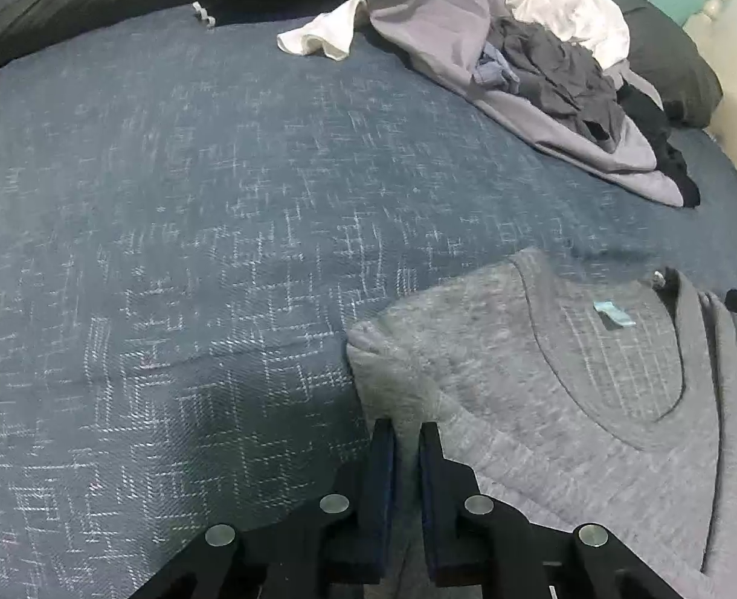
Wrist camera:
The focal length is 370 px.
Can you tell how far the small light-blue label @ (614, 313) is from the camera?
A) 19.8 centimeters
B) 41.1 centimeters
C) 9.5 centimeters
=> A) 19.8 centimeters
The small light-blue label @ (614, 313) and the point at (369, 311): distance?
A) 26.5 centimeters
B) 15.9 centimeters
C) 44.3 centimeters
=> B) 15.9 centimeters
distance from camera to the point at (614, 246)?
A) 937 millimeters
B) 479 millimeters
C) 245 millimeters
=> C) 245 millimeters
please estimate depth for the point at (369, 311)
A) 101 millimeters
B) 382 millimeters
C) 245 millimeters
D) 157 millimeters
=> D) 157 millimeters
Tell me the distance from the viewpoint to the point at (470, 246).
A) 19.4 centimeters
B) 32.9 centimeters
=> A) 19.4 centimeters
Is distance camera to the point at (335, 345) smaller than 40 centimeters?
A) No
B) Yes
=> B) Yes
